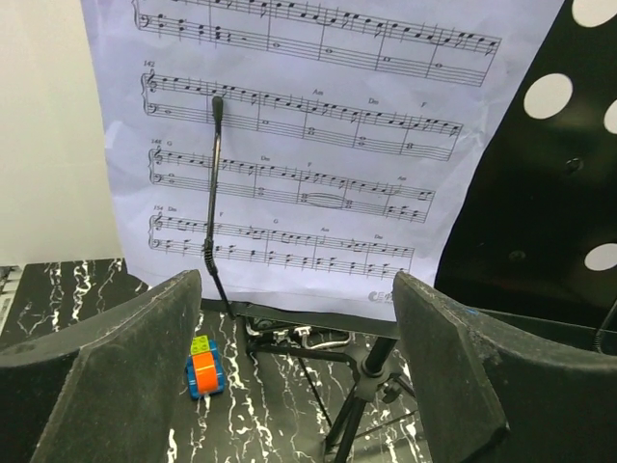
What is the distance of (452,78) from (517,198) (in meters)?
0.09

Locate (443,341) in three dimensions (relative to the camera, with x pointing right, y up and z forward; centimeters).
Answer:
(3.8, -2.9, 10.0)

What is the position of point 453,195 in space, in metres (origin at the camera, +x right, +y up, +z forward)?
(0.089, 0.023, 0.220)

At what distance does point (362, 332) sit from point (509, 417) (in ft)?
0.59

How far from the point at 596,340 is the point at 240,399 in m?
0.53

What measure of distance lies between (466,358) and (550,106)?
6.61 inches

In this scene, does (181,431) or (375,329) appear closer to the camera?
(375,329)

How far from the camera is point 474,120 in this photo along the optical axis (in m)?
0.19

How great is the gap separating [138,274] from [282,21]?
0.577 feet

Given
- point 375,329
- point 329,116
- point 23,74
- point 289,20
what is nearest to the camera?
point 289,20

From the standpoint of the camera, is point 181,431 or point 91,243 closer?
point 181,431

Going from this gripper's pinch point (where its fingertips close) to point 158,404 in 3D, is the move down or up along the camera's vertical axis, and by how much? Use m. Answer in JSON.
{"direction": "down", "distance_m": 0.031}

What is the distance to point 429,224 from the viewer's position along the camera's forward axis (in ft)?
0.76

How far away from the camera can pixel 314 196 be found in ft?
0.73

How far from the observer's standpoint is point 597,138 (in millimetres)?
201

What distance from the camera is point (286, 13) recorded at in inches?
6.71

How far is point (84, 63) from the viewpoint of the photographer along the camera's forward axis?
21.48 inches

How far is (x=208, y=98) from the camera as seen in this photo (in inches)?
7.69

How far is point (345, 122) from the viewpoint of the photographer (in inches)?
7.79

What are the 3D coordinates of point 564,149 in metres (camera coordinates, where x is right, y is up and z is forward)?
(0.145, 0.047, 0.206)

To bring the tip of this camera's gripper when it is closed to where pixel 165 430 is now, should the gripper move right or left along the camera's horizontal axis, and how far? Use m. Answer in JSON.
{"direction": "left", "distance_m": 0.040}

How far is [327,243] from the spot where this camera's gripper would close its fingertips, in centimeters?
9.1

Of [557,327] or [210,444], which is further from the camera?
[210,444]

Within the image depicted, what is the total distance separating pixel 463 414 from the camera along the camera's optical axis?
0.290ft

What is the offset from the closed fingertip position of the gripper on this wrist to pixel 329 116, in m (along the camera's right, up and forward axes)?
(0.016, 0.080, 0.047)

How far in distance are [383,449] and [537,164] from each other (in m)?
0.56

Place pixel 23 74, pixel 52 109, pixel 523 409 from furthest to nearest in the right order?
1. pixel 52 109
2. pixel 23 74
3. pixel 523 409
